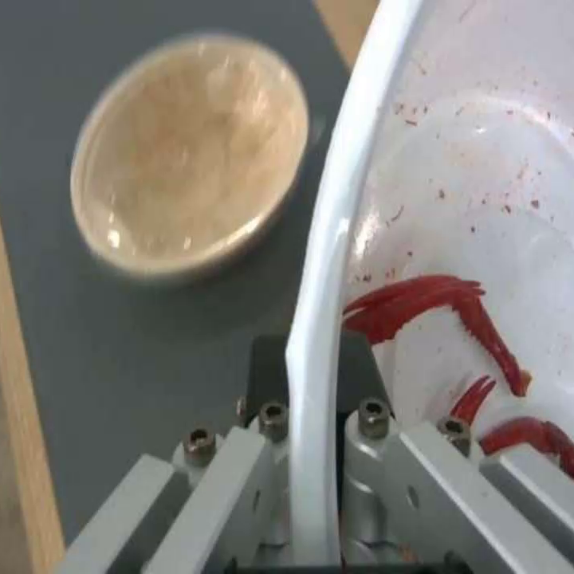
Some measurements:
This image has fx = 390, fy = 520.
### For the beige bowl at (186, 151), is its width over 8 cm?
Yes

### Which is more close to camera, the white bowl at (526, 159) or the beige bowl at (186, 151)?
The white bowl

